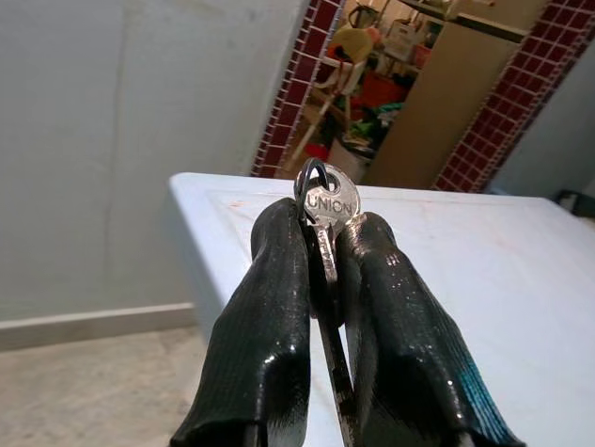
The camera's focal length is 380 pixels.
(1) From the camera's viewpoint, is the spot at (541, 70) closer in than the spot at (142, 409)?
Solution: no
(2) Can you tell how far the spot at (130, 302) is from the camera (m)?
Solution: 0.92
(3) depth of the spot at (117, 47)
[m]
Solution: 0.65
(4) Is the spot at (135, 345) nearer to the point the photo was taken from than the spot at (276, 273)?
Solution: no
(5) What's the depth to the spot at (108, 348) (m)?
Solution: 0.91
